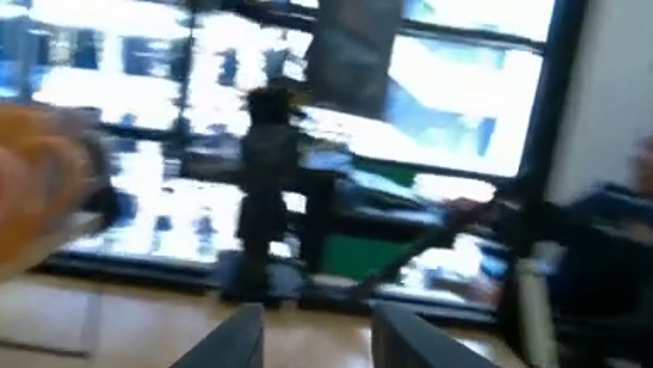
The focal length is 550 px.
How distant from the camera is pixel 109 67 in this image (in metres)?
2.18

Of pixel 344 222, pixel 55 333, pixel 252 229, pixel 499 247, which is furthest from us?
pixel 344 222

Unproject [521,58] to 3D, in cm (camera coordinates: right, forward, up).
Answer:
(75.6, 230.2, 48.6)

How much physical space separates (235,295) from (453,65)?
178.4 centimetres

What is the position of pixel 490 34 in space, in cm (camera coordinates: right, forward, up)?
(63.6, 229.6, 58.0)

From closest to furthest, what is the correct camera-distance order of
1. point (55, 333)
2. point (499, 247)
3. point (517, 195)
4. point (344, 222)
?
point (55, 333) → point (517, 195) → point (499, 247) → point (344, 222)

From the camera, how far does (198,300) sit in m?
0.76

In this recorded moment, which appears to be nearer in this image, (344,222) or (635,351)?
(635,351)

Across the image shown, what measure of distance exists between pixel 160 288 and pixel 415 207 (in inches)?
31.47

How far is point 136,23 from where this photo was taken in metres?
2.17

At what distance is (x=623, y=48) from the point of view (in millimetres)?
1478

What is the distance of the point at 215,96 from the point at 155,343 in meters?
1.14

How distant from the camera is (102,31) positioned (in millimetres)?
2168

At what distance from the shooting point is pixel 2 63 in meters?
2.18

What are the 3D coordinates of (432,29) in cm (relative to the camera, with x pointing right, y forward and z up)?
(41.0, 228.5, 60.3)

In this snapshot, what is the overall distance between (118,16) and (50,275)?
5.524 ft

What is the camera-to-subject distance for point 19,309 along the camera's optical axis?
24.24 inches

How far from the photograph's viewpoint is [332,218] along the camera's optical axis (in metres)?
1.30

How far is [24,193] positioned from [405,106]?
206.4 cm

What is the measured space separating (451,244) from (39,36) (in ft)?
6.66

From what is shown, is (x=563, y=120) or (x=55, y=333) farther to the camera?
(x=563, y=120)

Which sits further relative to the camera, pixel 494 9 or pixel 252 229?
pixel 494 9

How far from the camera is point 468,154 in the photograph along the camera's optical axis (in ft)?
7.63
